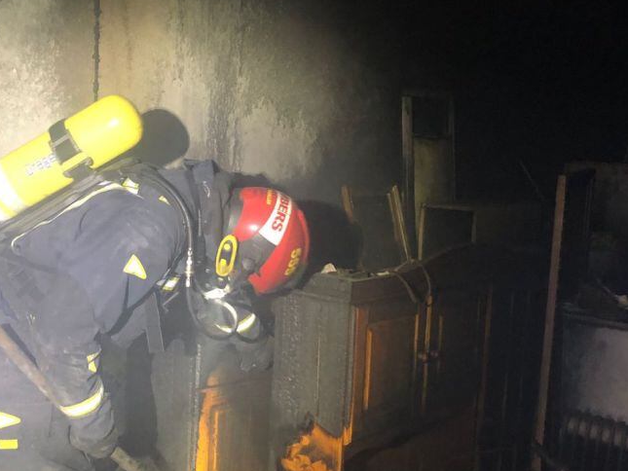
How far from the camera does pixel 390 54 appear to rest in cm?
572

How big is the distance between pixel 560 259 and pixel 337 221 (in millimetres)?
1546

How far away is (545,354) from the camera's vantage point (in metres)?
4.74

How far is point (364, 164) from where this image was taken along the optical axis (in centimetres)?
567

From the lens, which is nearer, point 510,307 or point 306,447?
point 306,447

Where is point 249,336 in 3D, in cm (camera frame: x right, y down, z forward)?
(-35, 53, 357)

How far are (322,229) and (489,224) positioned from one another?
1.16 m

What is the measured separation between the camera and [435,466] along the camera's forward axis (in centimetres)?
436

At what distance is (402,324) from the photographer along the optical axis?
3.72 meters

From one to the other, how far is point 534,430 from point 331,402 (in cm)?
211

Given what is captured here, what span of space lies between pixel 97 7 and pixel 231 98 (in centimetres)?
109

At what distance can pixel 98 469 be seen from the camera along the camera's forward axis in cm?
405

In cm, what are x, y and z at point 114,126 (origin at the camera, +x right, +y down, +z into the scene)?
(-90, -49, 294)

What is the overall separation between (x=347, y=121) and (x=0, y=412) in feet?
11.2

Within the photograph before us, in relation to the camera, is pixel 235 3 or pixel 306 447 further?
pixel 235 3

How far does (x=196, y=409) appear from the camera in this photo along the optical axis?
370 cm

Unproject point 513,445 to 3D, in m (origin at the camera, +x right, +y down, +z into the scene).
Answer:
(1.37, 1.46, 4.91)

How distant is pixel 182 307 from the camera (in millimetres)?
3805

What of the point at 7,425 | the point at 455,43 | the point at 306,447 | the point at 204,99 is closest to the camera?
the point at 7,425

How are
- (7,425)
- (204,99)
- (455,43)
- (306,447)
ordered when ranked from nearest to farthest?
(7,425)
(306,447)
(204,99)
(455,43)

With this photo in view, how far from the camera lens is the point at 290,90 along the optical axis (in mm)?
4937

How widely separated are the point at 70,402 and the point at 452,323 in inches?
91.5

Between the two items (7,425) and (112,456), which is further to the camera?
(112,456)
